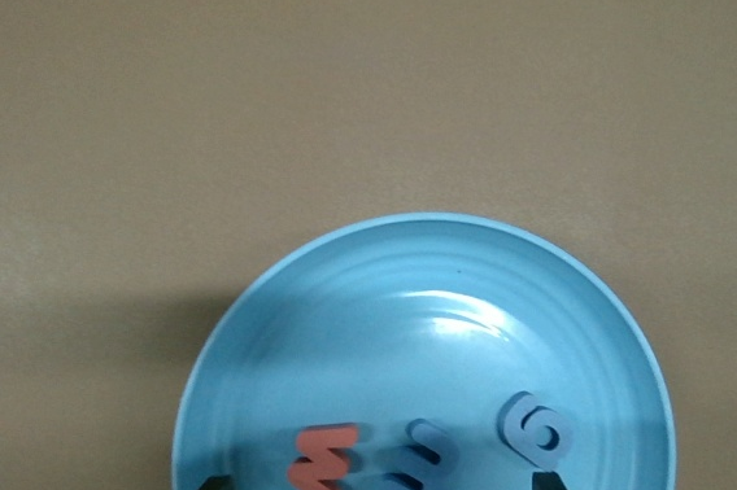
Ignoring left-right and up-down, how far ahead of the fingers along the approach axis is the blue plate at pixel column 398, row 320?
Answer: 5.2 centimetres.
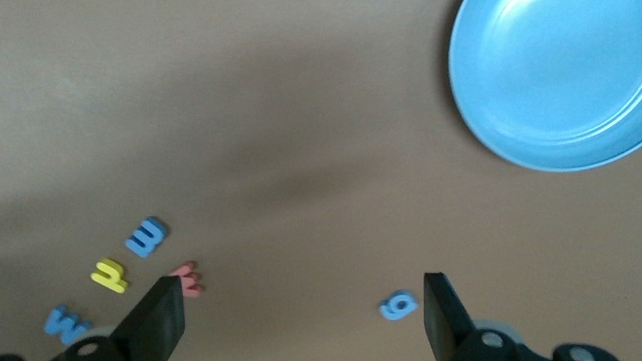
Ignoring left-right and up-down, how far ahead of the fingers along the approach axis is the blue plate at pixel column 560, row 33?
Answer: 17.6 centimetres.
